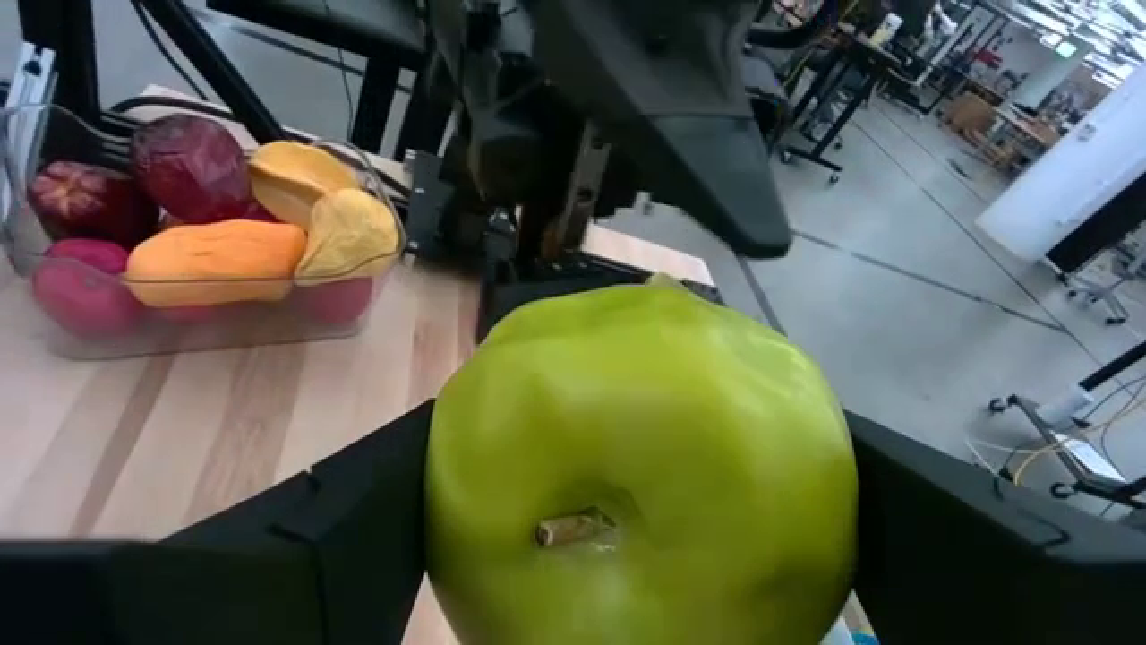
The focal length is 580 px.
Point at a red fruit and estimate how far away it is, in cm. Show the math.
Pixel: (188, 163)
Opposite edges: (179, 115), (200, 222)
Span in the image = √((200 - 179)² + (222 - 115)²) = 109 px
Actual span ≈ 8.5 cm
Depth = focal length × actual span / span in the image = 580 × 8.5 / 109 = 45.2 cm
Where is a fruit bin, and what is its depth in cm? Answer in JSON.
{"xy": [85, 217], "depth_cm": 41.1}
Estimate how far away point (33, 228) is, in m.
0.409
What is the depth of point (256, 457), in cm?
41.9
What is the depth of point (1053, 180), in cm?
530.8
